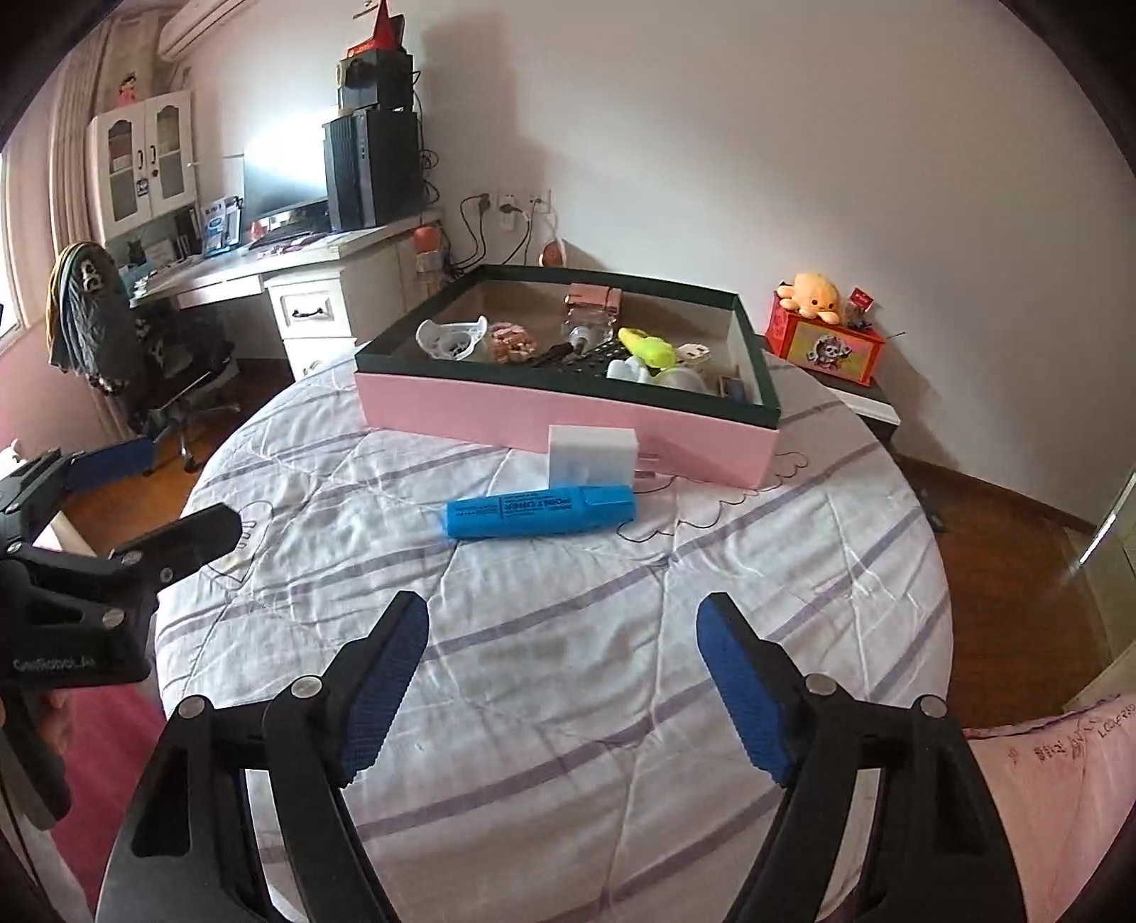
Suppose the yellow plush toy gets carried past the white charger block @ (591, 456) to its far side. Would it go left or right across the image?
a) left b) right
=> a)
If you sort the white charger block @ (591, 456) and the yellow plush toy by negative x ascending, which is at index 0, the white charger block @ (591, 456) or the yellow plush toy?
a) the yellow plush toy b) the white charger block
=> a)
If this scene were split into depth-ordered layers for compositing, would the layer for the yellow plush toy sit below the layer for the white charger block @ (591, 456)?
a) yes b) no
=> a)
